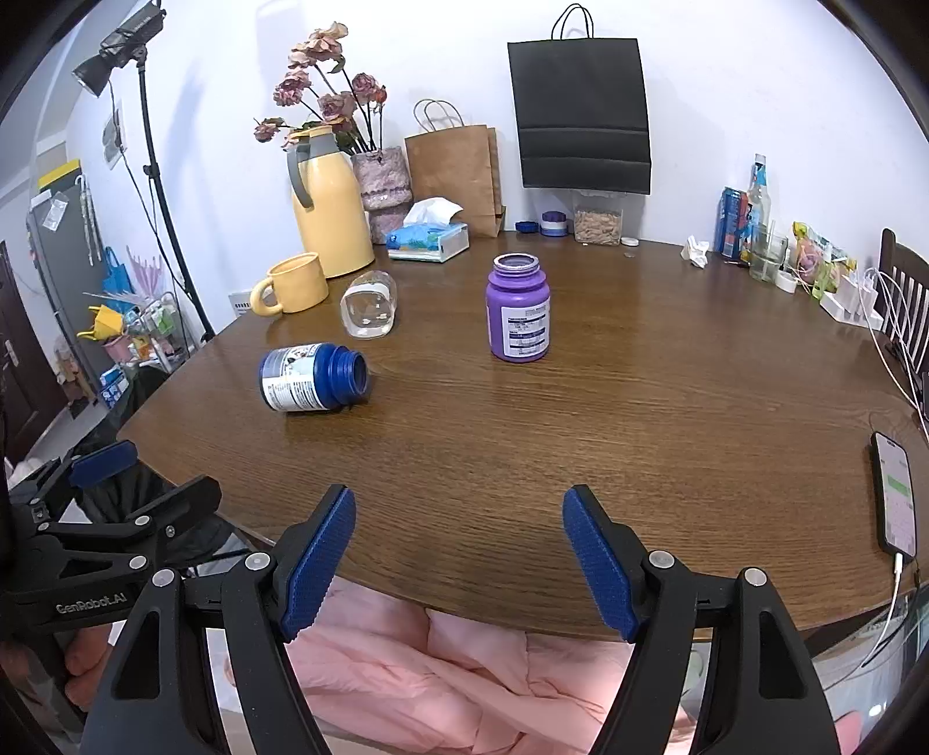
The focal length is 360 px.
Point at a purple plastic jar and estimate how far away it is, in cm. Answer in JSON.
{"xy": [517, 289], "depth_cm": 30.9}
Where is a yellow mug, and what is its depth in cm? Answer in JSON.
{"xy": [298, 281], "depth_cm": 51.4}
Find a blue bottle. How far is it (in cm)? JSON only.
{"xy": [311, 376], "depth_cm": 29.0}
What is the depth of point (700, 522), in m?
0.193
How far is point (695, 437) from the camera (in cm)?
25.0
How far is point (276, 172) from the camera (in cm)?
83.8
